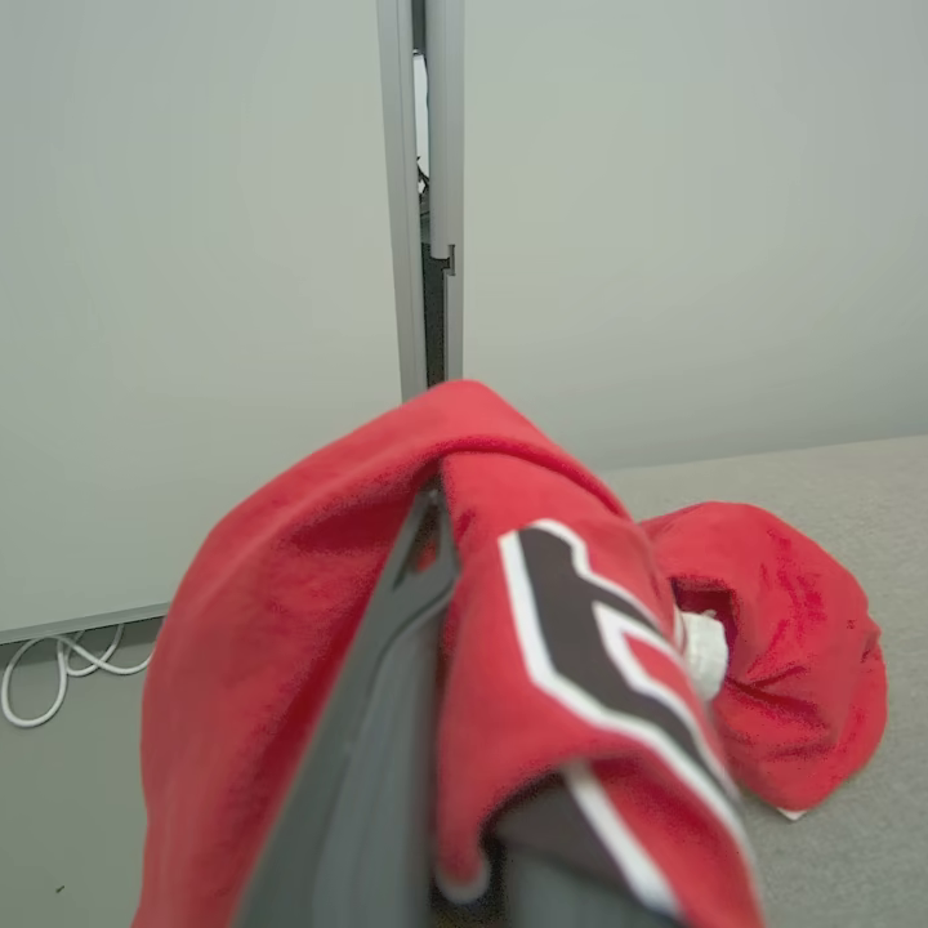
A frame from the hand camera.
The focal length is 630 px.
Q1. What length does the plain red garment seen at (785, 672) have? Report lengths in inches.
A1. roughly 5.0 in

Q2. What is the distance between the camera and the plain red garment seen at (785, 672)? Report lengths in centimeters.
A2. roughly 25.3 cm

